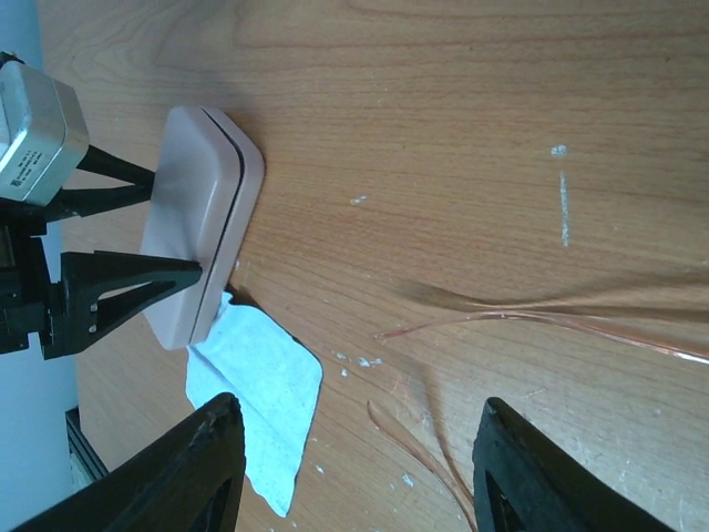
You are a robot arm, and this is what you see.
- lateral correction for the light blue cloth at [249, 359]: Left: 7.3 centimetres
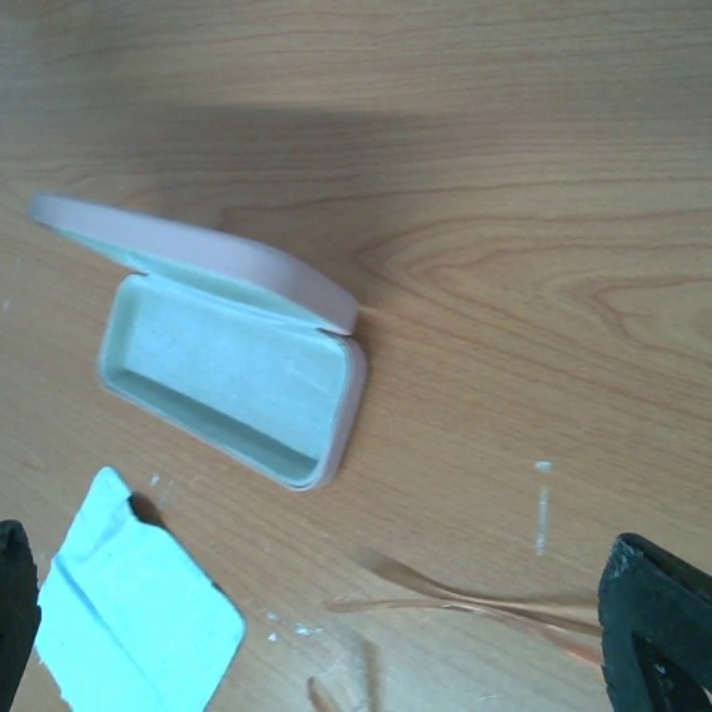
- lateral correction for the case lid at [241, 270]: Left: 2.6 centimetres
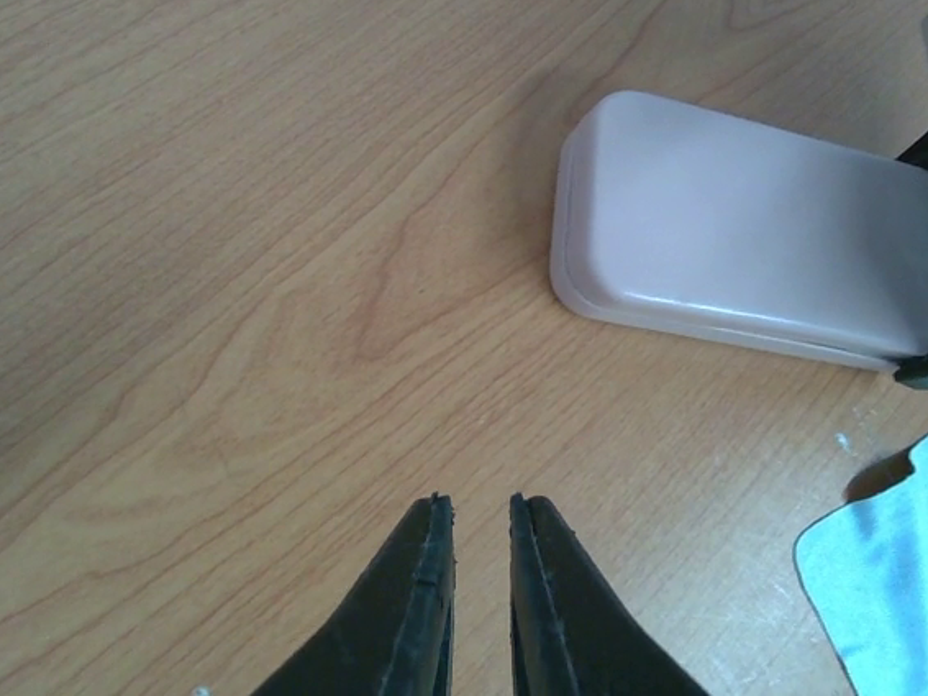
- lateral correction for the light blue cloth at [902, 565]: Right: 14.5 centimetres
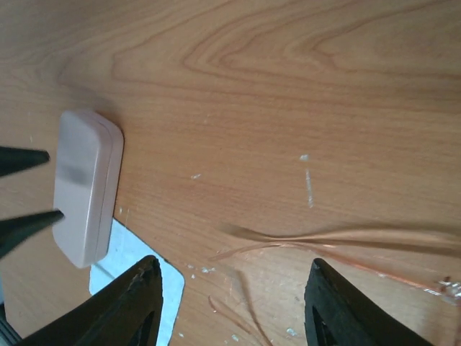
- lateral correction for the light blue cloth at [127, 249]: Left: 11.2 centimetres
